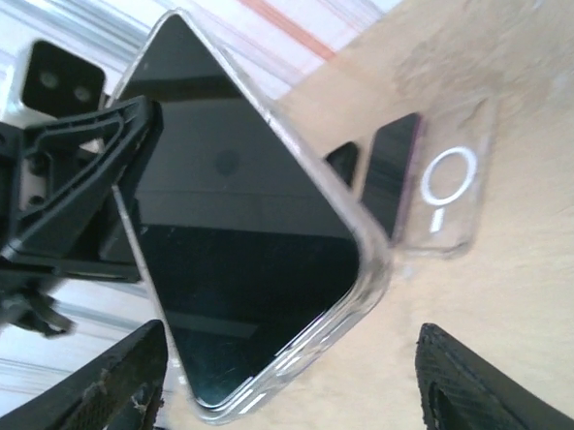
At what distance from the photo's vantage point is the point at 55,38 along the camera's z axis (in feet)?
2.486

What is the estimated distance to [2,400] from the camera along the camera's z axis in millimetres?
671

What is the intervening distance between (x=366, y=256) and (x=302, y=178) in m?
0.027

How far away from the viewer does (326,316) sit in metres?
0.088

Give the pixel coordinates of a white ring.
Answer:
[449, 181]

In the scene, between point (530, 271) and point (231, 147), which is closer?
point (231, 147)

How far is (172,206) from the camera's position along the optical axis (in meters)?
0.137

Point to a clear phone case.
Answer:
[369,272]

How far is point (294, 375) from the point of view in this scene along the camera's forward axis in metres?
0.096

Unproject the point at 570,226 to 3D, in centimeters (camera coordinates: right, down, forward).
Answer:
(17.5, 0.7, 23.2)

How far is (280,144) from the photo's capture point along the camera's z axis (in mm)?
107

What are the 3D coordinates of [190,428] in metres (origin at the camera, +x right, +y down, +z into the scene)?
(-0.153, 0.340, 0.606)

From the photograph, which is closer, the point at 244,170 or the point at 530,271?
the point at 244,170

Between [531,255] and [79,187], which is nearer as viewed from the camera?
[79,187]

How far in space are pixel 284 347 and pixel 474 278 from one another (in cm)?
22.9

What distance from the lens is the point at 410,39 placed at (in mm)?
480

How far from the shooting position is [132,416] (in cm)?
8.3

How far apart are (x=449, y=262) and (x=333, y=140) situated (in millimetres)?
304

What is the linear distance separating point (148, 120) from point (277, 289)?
0.316 ft
